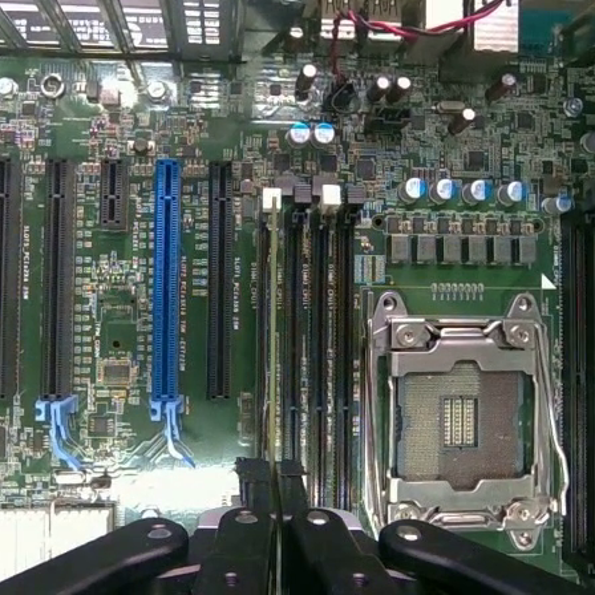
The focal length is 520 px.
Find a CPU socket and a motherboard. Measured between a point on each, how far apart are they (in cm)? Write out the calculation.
CPU socket: at (461, 445), depth: about 20.6 cm
Motherboard: at (169, 276), depth: about 20.0 cm
Difference in the image plane: about 13.3 cm
Depth difference = 20.6 - 20.0 = 0.6 cm
Straight-line distance = sqrt(difference in the image plane^2 + depth difference^2) = sqrt(13.3^2 + 0.6^2) = 13.3 cm
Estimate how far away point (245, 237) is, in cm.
20.7
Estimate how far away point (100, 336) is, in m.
0.202
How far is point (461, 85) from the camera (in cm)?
21.4
